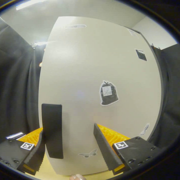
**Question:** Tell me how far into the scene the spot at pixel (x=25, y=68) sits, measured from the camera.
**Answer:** 64.1 centimetres

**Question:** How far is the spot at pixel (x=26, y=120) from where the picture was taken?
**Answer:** 57.6 centimetres

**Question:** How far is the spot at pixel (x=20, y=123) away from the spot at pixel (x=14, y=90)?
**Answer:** 36.7 centimetres

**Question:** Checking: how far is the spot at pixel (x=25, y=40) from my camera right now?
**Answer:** 57.7 centimetres

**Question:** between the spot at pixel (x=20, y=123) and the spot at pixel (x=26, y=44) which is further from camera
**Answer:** the spot at pixel (x=26, y=44)

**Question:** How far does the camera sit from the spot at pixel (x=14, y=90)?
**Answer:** 50.7 centimetres

